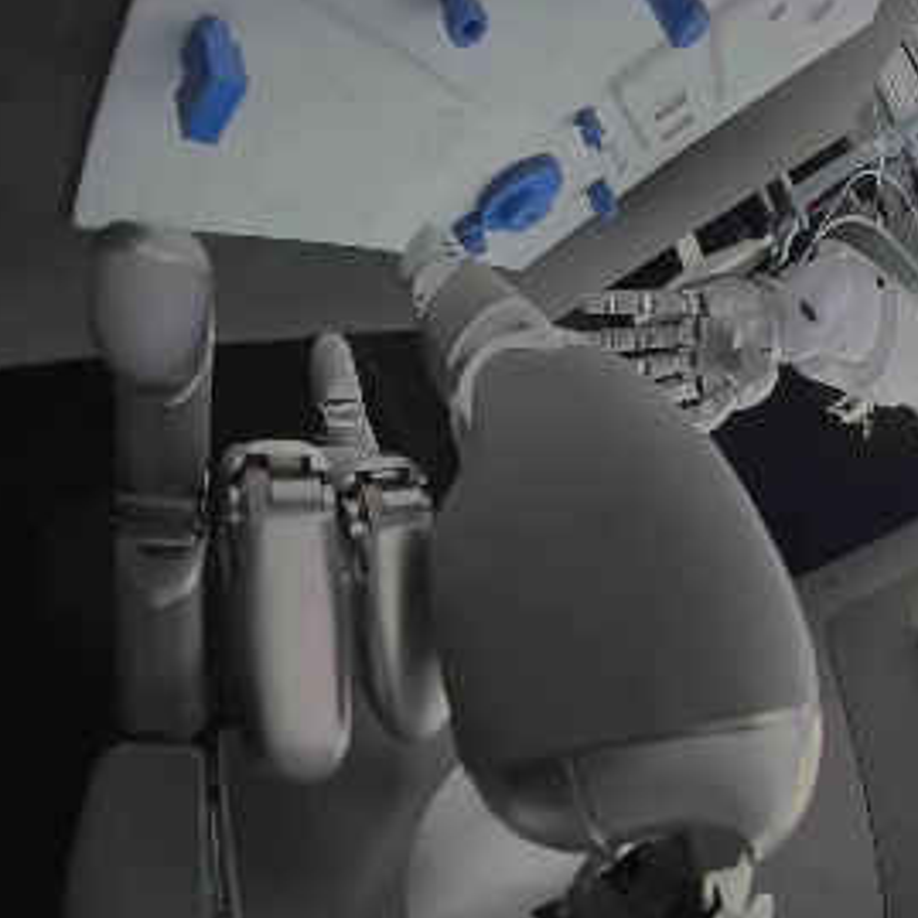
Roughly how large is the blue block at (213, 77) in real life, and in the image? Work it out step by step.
Actual span ~ 3.0 cm
Endpoints: (204, 140), (222, 19)
Span in pixels = sqrt((222 - 204)**2 + (140 - 19)**2) = 122 px
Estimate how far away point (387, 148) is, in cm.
20.0
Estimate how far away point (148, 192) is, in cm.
14.8
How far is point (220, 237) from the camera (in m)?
0.206
